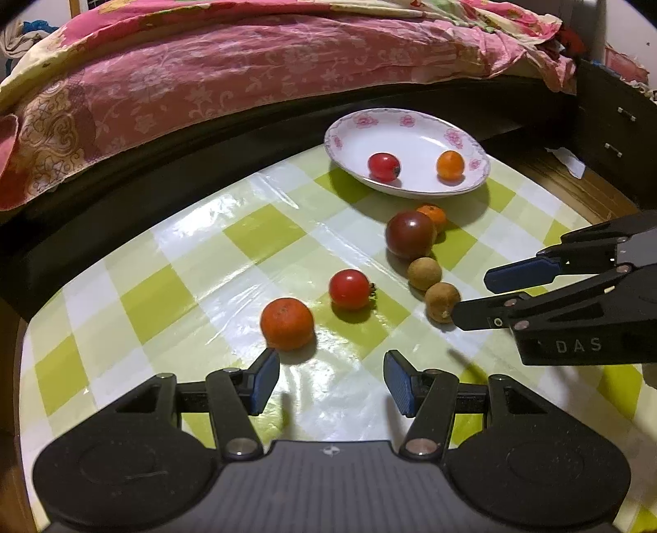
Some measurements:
<question>Estimate how far point (x=198, y=80) lies from the mandarin at (x=287, y=324) in the physical scene. Round it. Don't use digits.</question>
<answer>ten inches</answer>
<question>Estimate how far from the lens the mandarin at (x=287, y=324) is. Round it. Don't use digits.</question>
<answer>seven inches</answer>
<question>Note to self: check how much farther point (x=320, y=94) is from the camera than point (x=204, y=335). Round it. Don't use digits.</question>
<answer>four inches</answer>
<question>How far back from the lens is point (x=475, y=129)? Round it. Don't use digits.</question>
<answer>twenty-two inches</answer>
<question>From the camera's viewpoint, is point (x=309, y=45) closer in than point (x=570, y=349)?</question>
<answer>no</answer>
